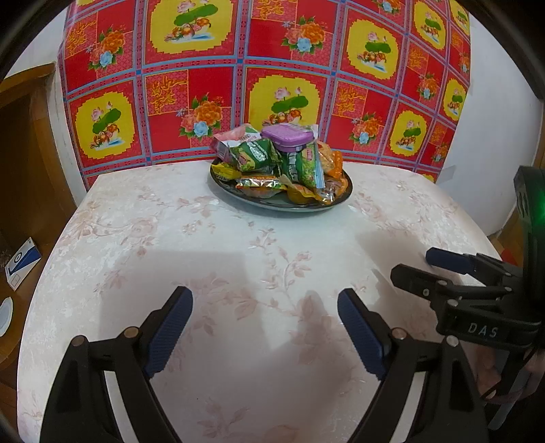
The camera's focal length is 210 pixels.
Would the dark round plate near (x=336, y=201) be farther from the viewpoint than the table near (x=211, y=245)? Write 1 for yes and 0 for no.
1
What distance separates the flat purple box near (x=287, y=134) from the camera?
approx. 21.0 centimetres
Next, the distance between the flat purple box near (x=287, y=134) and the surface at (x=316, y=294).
approx. 16.7 centimetres
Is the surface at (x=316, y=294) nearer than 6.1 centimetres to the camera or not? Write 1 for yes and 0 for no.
0
